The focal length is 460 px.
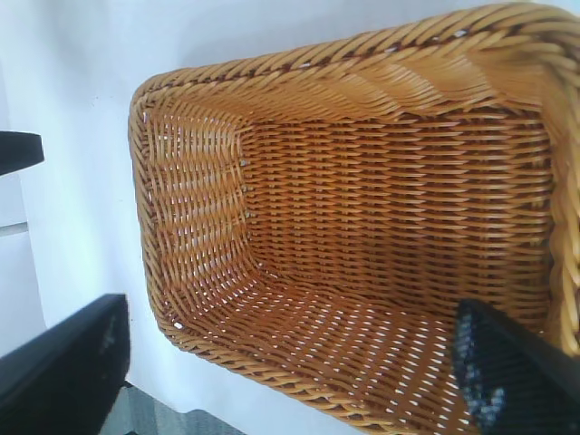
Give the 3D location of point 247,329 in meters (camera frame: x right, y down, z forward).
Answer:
(-0.031, 0.085, 0.322)

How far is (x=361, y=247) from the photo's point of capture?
1.016 feet

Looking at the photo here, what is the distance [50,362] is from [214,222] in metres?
0.280

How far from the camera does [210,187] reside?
358 mm

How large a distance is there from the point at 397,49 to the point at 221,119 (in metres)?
0.182

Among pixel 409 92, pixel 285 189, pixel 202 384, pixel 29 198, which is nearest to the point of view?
pixel 409 92

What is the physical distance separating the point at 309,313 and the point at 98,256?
13.36 inches

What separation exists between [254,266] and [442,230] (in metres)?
0.163

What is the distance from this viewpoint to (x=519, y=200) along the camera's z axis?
0.801ft

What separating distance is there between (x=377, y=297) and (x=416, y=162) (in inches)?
3.70

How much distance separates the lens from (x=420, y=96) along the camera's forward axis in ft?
0.784

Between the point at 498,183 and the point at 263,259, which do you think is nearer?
the point at 498,183

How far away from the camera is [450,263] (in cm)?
27.2

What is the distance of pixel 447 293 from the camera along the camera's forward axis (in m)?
0.277

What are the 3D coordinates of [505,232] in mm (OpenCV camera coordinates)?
(114, 13, 252)

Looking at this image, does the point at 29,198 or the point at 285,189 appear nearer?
the point at 285,189

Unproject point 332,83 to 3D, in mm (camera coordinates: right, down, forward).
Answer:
(19, -61, 231)

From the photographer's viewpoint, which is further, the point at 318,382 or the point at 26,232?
the point at 26,232

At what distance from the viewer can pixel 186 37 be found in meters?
0.393

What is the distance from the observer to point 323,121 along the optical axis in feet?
1.024

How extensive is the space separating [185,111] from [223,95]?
0.198 feet

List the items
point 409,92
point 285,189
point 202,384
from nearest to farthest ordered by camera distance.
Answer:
point 409,92
point 285,189
point 202,384

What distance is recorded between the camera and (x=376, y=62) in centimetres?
19.6
